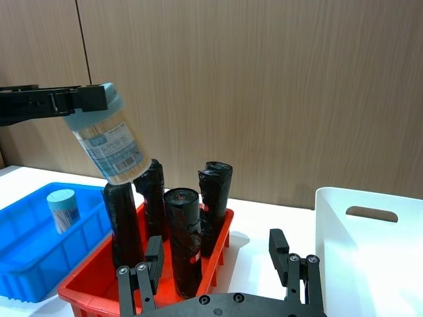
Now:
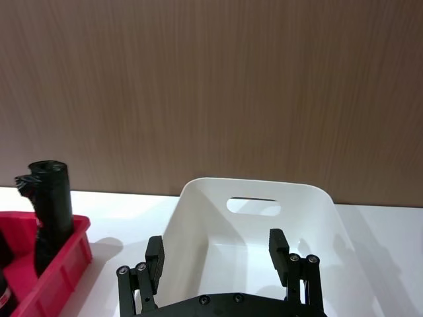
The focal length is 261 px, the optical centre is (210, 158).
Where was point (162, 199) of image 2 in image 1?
[272, 207]
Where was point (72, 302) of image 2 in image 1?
[222, 273]
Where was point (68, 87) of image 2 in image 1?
[211, 110]
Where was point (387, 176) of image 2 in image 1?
out of view
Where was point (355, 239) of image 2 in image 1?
out of view
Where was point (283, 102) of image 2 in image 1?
[397, 131]
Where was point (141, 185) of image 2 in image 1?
[254, 194]
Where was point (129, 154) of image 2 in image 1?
[249, 166]
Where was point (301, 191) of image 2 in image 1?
[420, 206]
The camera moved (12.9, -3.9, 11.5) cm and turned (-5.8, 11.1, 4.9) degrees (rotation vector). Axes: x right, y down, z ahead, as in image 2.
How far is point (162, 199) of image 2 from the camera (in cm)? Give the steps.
In image 1: (272, 207)
Lens distortion: small
Without the rotation = (272, 207) rotated by (5.8, -11.1, -4.9) degrees = (223, 176)
Disparity in x = 223 − 162 = 61 px
Pixels from centre = 223 − 210 = 13 px
Depth = (focal length × move right − pixels from centre × move ahead) ÷ disparity = (261 × 12.9 − 13 × 11.5) ÷ 61 = (3366.9 − 149.5) ÷ 61 = 3217.4 ÷ 61 = 52.7 cm
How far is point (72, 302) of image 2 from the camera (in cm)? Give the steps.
In image 1: (222, 273)
Lens distortion: small
Without the rotation = (222, 273) rotated by (5.8, -11.1, -4.9) degrees = (180, 244)
Disparity in x = 180 − 72 = 108 px
Pixels from centre = 180 − 210 = -30 px
Depth = (focal length × move right − pixels from centre × move ahead) ÷ disparity = (261 × 12.9 − (-30) × 11.5) ÷ 108 = (3366.9 − (-345)) ÷ 108 = 3711.9 ÷ 108 = 34.4 cm
